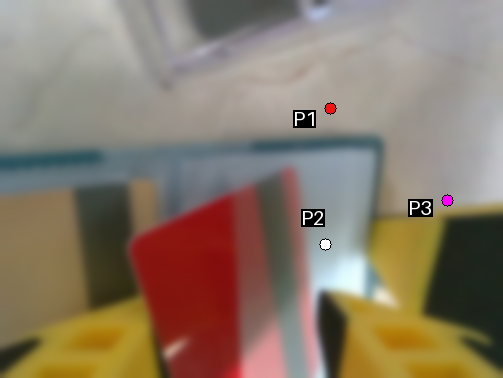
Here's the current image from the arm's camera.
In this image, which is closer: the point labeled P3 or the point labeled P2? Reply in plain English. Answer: Should be the point labeled P2.
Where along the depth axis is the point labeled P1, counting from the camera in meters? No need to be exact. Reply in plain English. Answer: That's 0.11 m.
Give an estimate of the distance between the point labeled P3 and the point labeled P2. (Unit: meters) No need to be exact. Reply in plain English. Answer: approx 0.08 m
